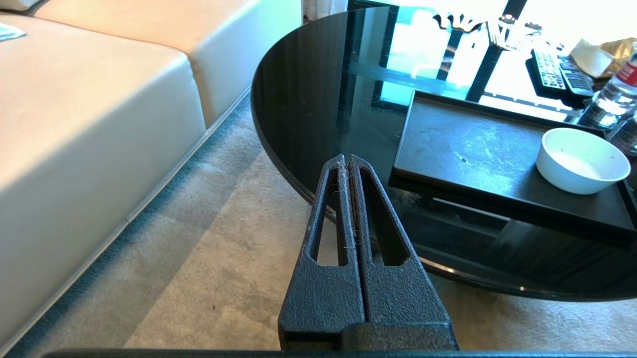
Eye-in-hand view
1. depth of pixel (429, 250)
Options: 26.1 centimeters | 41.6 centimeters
41.6 centimeters
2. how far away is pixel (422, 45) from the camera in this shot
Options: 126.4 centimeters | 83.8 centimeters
83.8 centimeters
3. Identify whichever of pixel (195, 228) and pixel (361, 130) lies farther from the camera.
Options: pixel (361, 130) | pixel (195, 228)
pixel (195, 228)
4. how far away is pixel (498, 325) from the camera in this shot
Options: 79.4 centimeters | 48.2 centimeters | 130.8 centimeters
79.4 centimeters
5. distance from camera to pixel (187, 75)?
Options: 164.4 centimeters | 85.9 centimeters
85.9 centimeters
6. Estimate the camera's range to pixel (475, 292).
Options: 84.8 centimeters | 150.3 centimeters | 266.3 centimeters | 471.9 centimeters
84.8 centimeters
